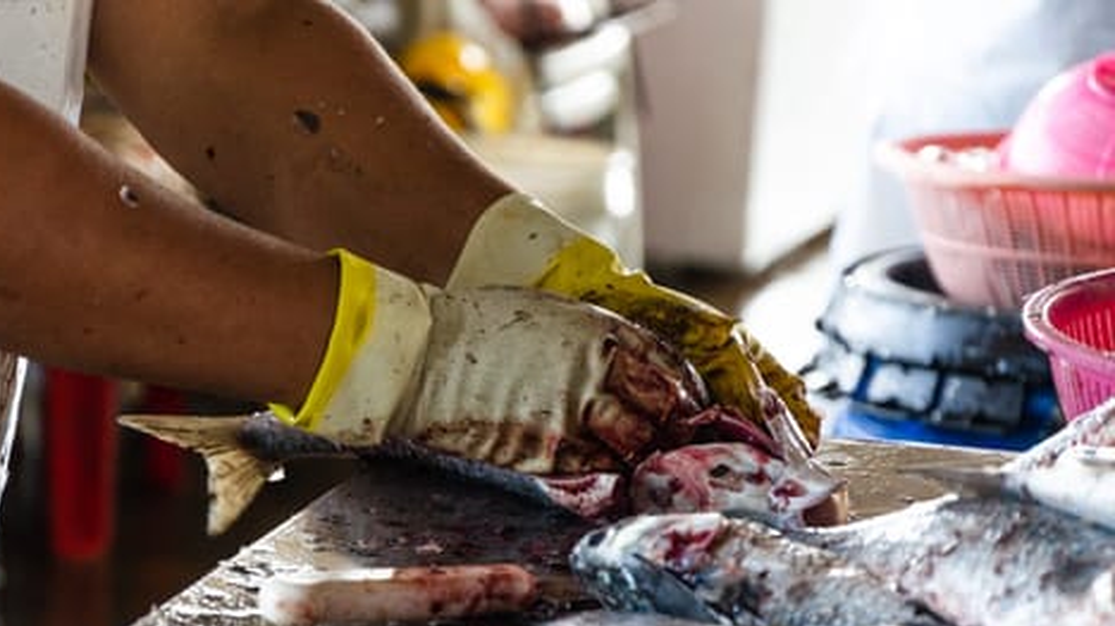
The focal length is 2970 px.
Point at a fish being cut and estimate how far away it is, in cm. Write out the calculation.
Position in the image: (586, 495)
Opposite edges: (127, 424), (836, 481)
Apparent size = sqrt((836 - 127)^2 + (481 - 424)^2) = 711 px
True size ≈ 39.3 cm
Distance = focal length * true size / apparent size = 2970 * 39.3 / 711 = 164.2 cm
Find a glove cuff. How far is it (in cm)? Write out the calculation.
Position in the image: (366, 354)
Opposite edges: (340, 440), (392, 273)
Apparent size = sqrt((392 - 340)^2 + (440 - 273)^2) = 175 px
True size ≈ 9.5 cm
Distance = focal length * true size / apparent size = 2970 * 9.5 / 175 = 161.2 cm
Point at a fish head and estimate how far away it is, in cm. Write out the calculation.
Position in the image: (731, 483)
Opposite edges: (631, 479), (841, 486)
Apparent size = sqrt((841 - 631)^2 + (486 - 479)^2) = 210 px
True size ≈ 11.5 cm
Distance = focal length * true size / apparent size = 2970 * 11.5 / 210 = 162.6 cm
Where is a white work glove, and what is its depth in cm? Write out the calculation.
Position in the image: (495, 376)
Opposite edges: (328, 352), (705, 404)
Apparent size = sqrt((705 - 328)^2 + (404 - 352)^2) = 381 px
True size ≈ 21.1 cm
Distance = focal length * true size / apparent size = 2970 * 21.1 / 381 = 164.5 cm
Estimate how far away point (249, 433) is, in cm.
175.6
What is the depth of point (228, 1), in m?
1.883
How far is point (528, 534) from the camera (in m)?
1.651
